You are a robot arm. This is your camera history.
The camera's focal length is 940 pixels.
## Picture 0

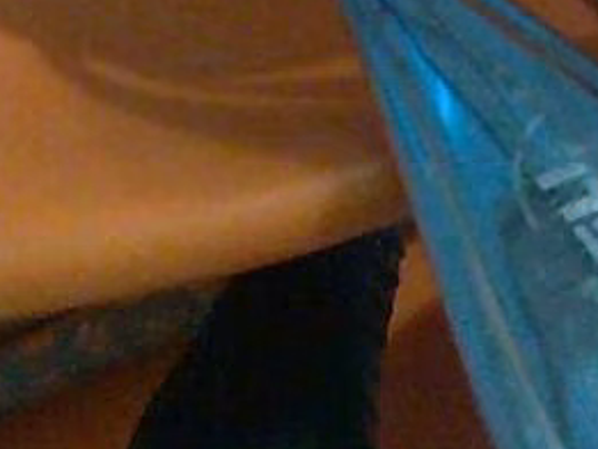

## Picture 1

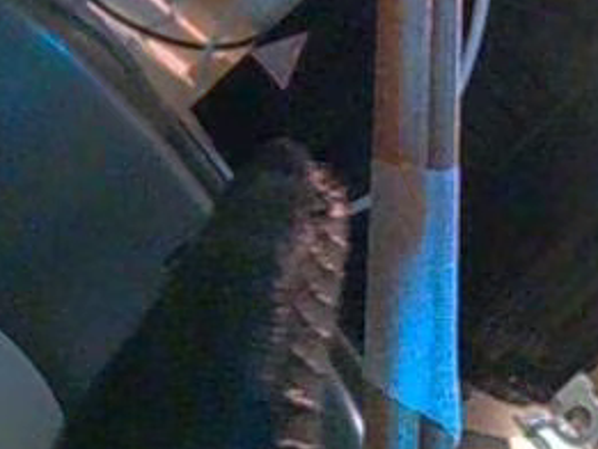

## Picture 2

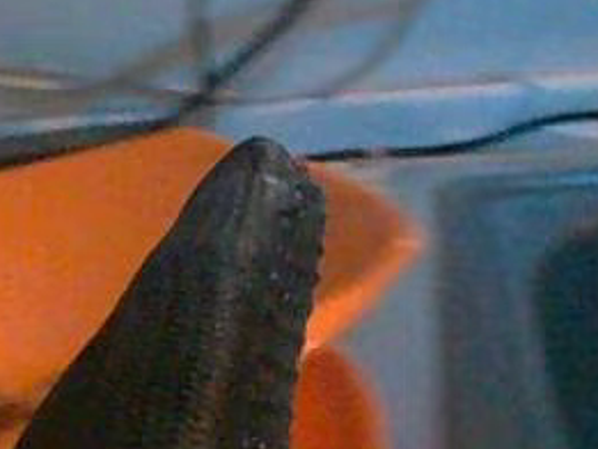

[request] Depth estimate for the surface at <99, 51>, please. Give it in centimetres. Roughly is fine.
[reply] About 52 cm
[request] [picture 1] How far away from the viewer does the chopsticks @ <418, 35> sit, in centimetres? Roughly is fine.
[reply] About 10 cm
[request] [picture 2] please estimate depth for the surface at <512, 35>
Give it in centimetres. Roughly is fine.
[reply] About 50 cm
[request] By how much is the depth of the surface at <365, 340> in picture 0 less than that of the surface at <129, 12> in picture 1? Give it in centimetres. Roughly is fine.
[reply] 65 cm
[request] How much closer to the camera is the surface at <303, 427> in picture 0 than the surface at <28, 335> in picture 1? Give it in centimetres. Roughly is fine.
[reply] 50 cm
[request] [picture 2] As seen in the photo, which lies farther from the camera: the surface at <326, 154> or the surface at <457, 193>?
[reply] The surface at <326, 154>
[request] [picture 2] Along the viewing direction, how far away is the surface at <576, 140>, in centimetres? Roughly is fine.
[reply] About 50 cm
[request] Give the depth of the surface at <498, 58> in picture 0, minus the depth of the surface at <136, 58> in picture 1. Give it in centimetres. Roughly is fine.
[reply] -58 cm
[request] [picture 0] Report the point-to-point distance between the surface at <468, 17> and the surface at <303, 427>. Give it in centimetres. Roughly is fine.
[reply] About 3 cm
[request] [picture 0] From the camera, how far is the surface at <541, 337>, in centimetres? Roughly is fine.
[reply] About 6 cm
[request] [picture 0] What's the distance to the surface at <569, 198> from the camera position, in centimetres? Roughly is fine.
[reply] About 6 cm
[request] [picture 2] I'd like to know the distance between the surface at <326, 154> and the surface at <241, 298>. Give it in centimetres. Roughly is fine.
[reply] About 44 cm
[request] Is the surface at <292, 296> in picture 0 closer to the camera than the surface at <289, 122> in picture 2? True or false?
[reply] True
